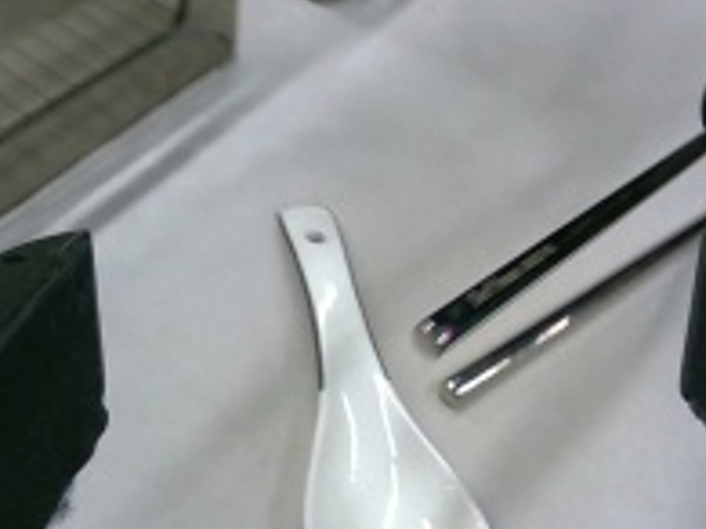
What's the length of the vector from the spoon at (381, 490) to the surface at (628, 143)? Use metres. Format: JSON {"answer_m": 0.170}
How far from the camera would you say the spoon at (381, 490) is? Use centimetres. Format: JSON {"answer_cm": 20.4}
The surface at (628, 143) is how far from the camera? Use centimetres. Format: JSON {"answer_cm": 29.8}
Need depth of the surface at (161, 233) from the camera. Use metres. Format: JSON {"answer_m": 0.242}
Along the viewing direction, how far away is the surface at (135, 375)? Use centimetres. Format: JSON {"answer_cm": 21.3}
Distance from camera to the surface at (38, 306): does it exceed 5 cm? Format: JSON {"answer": true}
